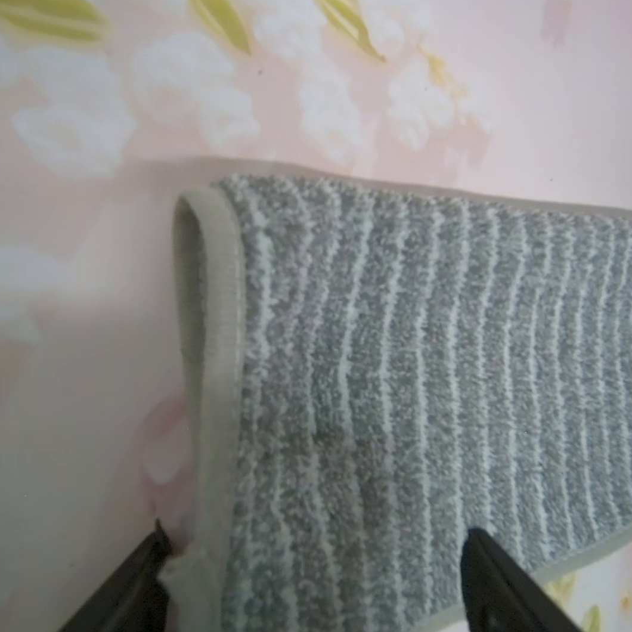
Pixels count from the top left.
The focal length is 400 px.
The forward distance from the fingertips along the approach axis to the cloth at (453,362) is 2 inches.
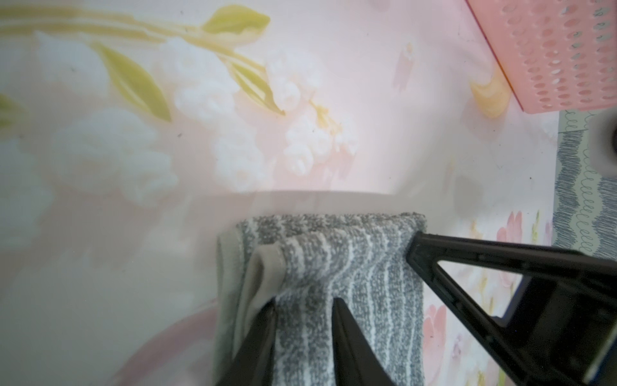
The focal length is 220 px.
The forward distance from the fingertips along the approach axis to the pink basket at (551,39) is 7 inches.
